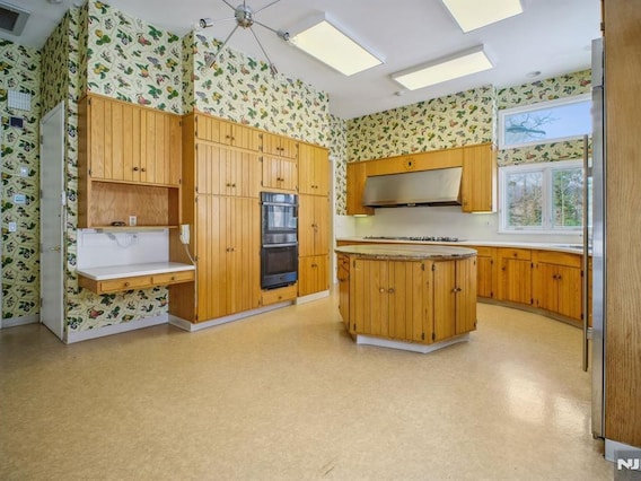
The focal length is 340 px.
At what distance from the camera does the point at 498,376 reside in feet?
8.72

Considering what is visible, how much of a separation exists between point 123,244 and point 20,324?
1.59 m

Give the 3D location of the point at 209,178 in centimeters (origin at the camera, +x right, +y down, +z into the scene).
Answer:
(-127, -71, 398)

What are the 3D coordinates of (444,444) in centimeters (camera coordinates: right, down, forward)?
(67, 110, 185)

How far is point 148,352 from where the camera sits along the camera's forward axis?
10.6 feet

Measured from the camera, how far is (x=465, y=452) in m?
1.79

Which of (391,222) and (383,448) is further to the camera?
(391,222)

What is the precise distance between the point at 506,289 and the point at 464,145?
2324 mm

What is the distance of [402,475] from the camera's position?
5.33 ft

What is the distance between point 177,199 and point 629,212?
157 inches

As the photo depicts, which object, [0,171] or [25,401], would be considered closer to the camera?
[25,401]

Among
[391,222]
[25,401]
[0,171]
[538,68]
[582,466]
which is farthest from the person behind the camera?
[391,222]

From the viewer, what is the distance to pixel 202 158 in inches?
154

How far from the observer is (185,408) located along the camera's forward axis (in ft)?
7.38

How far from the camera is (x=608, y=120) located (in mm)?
1712

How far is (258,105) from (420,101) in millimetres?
2930

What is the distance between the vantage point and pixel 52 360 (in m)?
3.03

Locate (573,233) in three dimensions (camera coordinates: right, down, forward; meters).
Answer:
(3.56, -0.11, 4.80)

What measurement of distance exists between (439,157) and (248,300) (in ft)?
12.6

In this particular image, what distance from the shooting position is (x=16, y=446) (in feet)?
6.12

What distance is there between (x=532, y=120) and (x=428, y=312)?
3945 millimetres

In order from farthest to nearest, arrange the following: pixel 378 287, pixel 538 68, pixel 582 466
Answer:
pixel 538 68 → pixel 378 287 → pixel 582 466

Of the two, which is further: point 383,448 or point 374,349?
point 374,349
